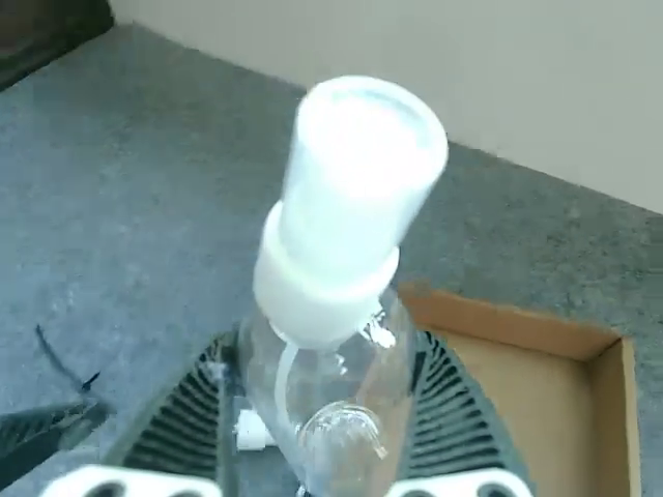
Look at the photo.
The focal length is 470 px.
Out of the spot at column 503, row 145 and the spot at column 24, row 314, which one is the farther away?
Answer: The spot at column 503, row 145, it's more distant.
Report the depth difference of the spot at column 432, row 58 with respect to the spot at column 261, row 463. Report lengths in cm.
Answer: 12.8 cm behind.
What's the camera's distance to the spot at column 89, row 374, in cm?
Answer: Roughly 33.1 cm.
